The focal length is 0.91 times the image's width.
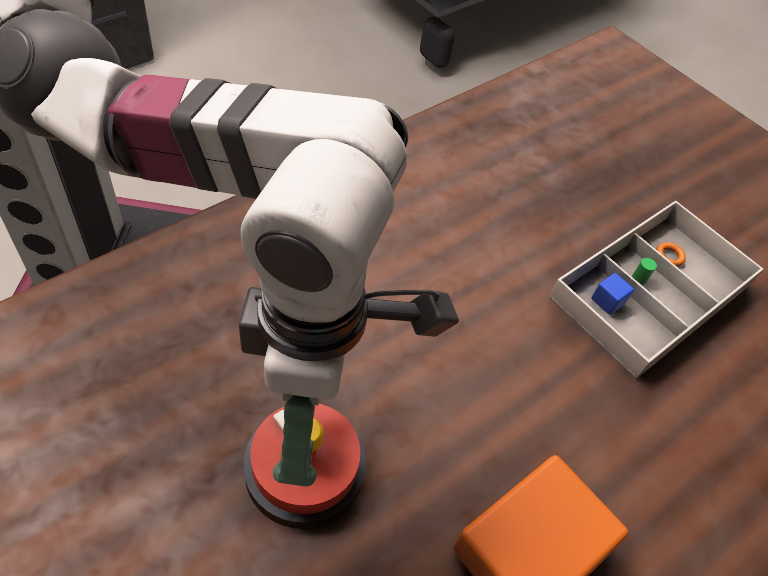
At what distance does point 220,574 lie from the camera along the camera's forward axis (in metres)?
0.585

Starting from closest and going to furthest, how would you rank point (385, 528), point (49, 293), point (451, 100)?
1. point (385, 528)
2. point (49, 293)
3. point (451, 100)

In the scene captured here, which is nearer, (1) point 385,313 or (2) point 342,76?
(1) point 385,313

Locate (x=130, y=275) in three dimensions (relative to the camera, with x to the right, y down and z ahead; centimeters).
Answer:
(-27.3, -1.3, 75.5)

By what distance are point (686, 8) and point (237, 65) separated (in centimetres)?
175.3

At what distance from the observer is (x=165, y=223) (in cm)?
148.2

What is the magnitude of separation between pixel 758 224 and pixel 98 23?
178.8cm

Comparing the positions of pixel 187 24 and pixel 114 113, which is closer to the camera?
pixel 114 113

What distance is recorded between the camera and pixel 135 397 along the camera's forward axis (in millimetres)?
671

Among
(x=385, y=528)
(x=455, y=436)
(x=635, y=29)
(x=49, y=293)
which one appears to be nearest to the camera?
(x=385, y=528)

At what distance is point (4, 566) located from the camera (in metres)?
0.571

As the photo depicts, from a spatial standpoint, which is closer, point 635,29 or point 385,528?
point 385,528

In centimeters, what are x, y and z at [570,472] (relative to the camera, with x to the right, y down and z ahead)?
(16.5, 16.4, 62.1)

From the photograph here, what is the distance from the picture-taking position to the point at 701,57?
252.2cm

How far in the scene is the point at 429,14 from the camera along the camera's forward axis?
2.494 m

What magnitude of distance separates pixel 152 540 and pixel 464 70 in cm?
201.6

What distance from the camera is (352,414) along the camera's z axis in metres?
0.686

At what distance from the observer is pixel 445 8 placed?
6.866 feet

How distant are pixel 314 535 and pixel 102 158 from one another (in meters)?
0.363

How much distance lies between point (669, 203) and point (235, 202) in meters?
0.556

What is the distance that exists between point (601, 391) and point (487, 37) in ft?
6.503

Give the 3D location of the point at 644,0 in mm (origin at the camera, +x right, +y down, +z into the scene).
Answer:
(1010, -1114, 2715)

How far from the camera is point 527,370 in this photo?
2.422ft
